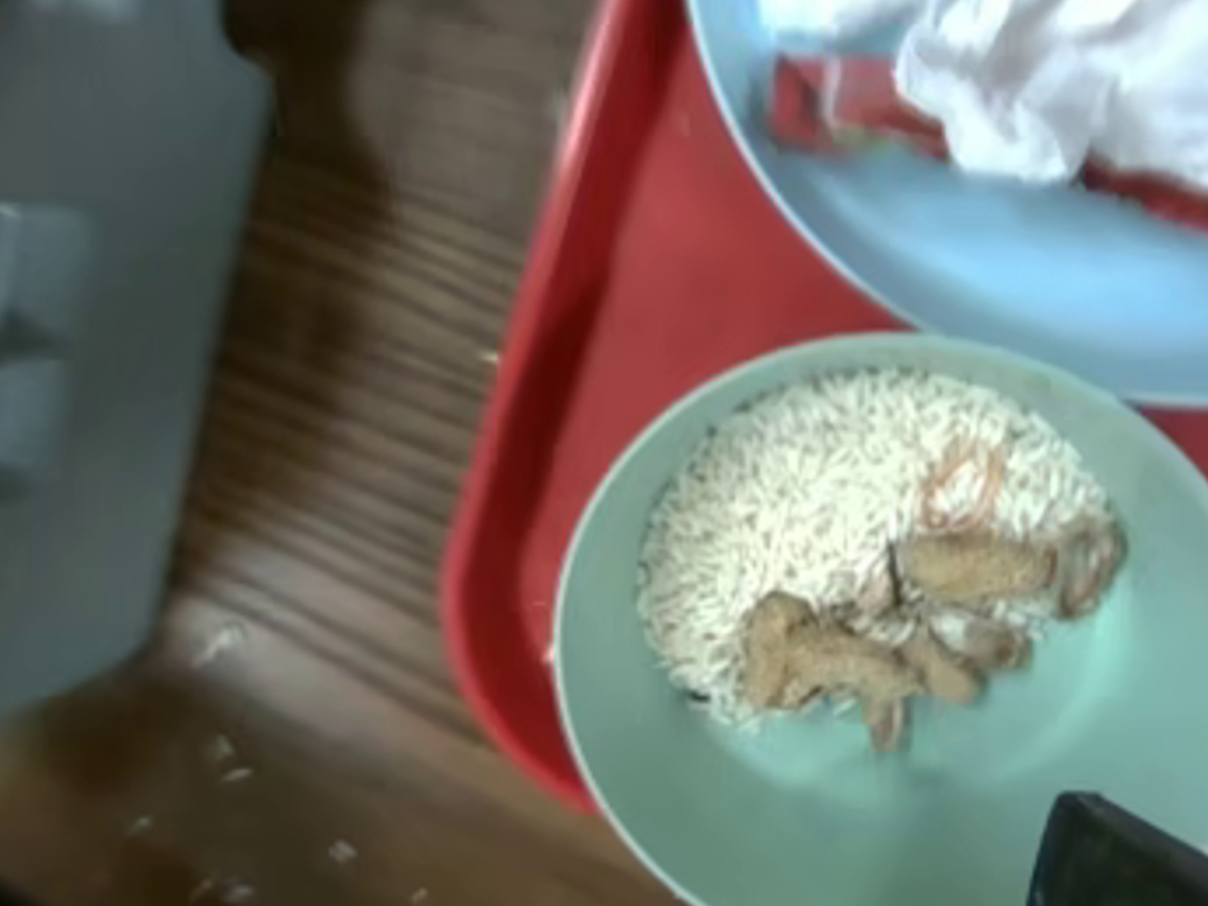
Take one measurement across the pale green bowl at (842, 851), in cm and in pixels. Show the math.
Actual size: about 12.6 cm
Edge pixels: (624, 835), (1190, 465)
Apparent size = sqrt((1190 - 624)^2 + (835 - 465)^2) = 676 px
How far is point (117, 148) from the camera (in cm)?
22.2
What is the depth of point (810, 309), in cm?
24.1
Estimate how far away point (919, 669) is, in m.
0.235
